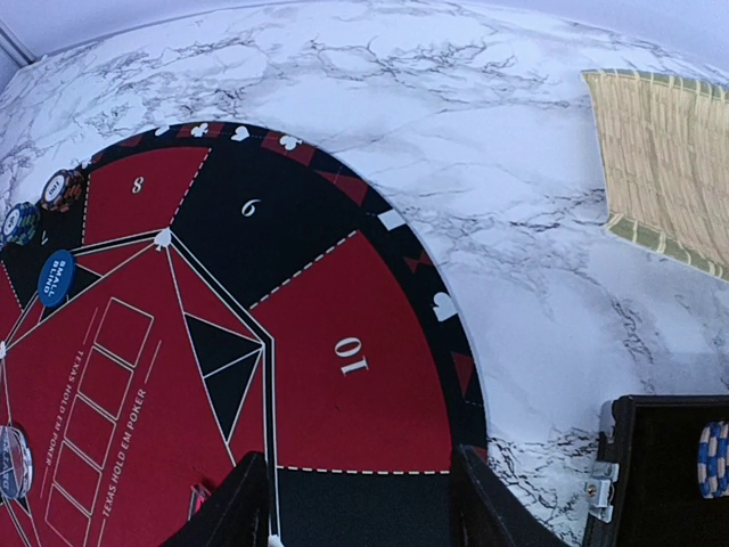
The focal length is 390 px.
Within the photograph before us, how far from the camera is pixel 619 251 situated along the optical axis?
193 millimetres

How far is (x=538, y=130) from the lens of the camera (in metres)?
0.231

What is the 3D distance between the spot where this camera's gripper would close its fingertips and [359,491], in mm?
97

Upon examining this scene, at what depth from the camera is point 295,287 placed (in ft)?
0.713

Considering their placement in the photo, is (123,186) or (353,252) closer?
(353,252)

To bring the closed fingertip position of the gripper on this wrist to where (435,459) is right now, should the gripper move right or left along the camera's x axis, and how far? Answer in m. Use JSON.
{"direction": "right", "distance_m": 0.038}

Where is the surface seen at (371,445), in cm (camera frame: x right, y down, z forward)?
(0.8, 8.5, 18.1)

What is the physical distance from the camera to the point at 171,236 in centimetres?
24.7

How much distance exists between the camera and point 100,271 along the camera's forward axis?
0.818ft

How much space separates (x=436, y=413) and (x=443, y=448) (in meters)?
0.018

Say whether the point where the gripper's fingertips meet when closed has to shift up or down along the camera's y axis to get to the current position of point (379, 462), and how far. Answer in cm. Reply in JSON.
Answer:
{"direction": "down", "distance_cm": 4.1}

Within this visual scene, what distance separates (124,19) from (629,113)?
59.1 centimetres

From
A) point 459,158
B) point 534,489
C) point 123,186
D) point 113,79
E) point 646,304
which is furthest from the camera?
point 113,79

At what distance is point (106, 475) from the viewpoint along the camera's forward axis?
0.636 ft

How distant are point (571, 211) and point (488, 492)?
0.619 feet

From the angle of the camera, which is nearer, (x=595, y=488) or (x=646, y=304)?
(x=595, y=488)

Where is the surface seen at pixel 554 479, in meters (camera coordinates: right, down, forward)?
(0.099, 0.103, 0.159)

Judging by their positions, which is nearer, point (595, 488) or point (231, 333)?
point (595, 488)

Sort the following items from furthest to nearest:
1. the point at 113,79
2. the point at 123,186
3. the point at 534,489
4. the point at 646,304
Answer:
the point at 113,79 → the point at 123,186 → the point at 646,304 → the point at 534,489

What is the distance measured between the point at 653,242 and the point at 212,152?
287mm

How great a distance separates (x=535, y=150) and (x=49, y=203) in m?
0.385

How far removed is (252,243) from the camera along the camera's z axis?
0.233 m

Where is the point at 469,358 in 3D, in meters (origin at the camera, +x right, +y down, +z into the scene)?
(0.057, 0.044, 0.188)

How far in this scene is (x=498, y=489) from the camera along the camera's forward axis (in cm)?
7.1

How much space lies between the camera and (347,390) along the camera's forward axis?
0.631ft

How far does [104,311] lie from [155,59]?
28.1cm

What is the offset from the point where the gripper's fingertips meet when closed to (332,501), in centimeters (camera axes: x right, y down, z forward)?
(-1.3, 6.3, 7.9)
